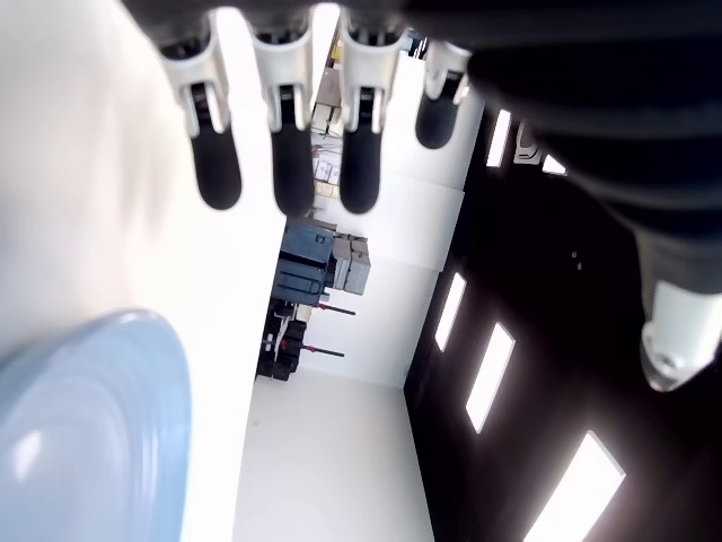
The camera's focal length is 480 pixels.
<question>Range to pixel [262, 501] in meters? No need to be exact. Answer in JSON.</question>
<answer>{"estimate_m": 3.4}</answer>
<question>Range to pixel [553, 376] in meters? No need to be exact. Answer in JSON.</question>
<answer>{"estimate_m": 3.0}</answer>
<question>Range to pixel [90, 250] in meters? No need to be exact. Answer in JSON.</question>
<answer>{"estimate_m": 0.1}</answer>
